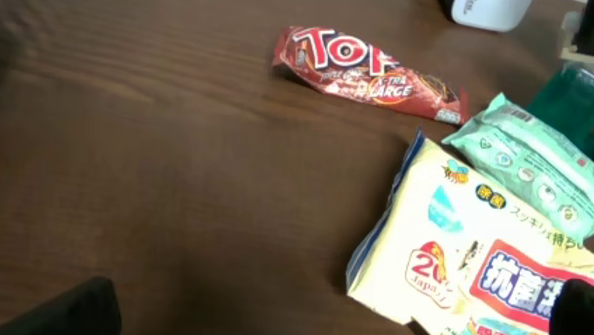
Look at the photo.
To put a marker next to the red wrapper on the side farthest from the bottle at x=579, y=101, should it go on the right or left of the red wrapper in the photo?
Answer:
left
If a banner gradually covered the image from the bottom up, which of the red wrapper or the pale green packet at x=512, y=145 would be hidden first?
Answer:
the pale green packet
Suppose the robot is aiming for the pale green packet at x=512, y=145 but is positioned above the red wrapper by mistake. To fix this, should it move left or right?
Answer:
right
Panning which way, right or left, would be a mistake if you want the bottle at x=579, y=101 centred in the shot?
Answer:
left
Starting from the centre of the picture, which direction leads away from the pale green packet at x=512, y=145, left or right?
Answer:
left
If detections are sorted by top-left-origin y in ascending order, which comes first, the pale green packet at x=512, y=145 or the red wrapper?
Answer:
the red wrapper
